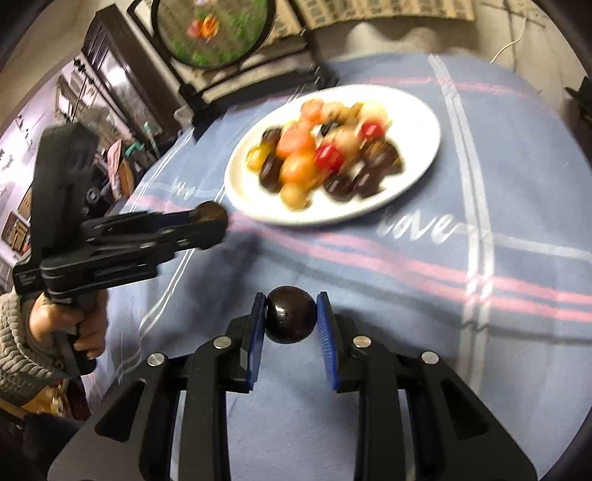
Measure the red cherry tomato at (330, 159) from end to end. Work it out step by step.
True span ≈ 2.7 cm
Endpoints: (316, 149), (341, 167)
Span in pixels = √((341 − 316)² + (167 − 149)²) = 31 px
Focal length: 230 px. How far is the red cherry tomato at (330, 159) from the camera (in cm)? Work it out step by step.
Depth = focal length × true span ÷ span in pixels = 230 × 2.7 ÷ 31 = 20.0 cm
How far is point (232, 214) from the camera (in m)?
0.270
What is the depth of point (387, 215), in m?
0.187
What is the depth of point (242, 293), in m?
0.204
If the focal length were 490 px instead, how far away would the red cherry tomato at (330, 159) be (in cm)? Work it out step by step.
Depth = focal length × true span ÷ span in pixels = 490 × 2.7 ÷ 31 = 42.7 cm
